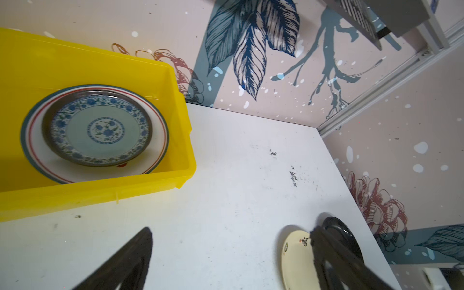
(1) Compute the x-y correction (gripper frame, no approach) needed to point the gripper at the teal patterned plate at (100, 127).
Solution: 23.2 cm to the left, 2.4 cm down
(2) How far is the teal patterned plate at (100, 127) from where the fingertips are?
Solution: 31.6 cm
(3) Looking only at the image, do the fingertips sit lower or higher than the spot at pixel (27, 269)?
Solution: higher
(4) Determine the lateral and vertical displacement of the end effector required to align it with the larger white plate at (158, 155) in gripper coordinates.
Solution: 13.5 cm to the left, 7.5 cm down
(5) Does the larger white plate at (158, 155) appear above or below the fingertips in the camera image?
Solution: above
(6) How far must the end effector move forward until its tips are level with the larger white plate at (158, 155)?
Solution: 20.7 cm
